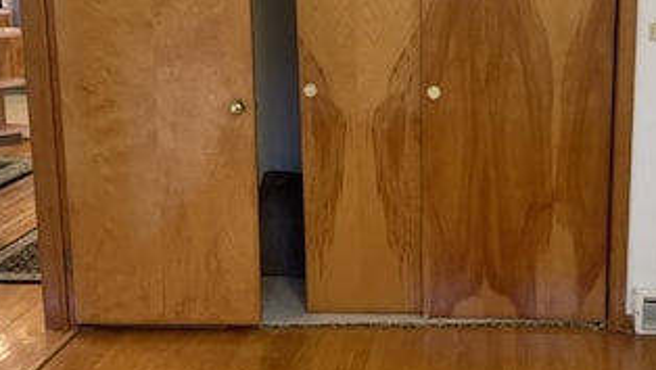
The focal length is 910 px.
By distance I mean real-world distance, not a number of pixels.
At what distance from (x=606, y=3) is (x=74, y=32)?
6.36 feet

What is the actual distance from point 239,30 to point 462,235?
1.15 metres

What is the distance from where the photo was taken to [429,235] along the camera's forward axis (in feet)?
11.6

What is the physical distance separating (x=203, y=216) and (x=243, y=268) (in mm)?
248

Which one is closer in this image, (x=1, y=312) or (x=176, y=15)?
(x=176, y=15)

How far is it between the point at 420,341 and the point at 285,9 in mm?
1633

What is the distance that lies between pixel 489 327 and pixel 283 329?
808 mm

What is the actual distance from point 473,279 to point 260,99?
53.8 inches

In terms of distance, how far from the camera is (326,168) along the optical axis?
141 inches

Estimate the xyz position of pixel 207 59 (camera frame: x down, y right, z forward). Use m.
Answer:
(-0.46, -0.43, 3.36)

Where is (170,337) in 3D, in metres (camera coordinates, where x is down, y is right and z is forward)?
(0.58, -0.59, 3.60)

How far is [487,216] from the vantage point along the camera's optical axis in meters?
3.48

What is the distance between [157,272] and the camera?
3.58 metres

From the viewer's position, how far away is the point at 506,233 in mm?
3484

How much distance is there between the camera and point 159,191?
3.51 meters

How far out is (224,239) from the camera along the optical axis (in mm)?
3518

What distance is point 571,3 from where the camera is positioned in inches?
127

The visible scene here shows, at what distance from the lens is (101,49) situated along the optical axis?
3413 mm

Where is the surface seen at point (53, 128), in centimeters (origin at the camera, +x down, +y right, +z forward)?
(-21, -101, 353)

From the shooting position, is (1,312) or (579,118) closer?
(579,118)
